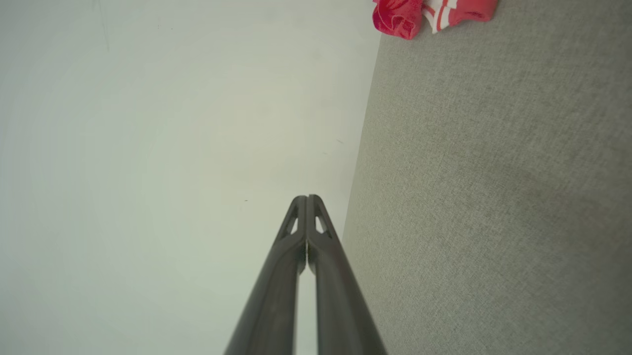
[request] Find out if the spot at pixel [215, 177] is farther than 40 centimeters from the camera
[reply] Yep
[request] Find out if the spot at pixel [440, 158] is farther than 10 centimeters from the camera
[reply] Yep
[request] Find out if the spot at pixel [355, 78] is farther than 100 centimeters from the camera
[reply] Nope
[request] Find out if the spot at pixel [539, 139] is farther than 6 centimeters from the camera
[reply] Yep
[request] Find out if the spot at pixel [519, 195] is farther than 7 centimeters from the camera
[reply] Yep
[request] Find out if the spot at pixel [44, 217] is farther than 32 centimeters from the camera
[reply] Yep
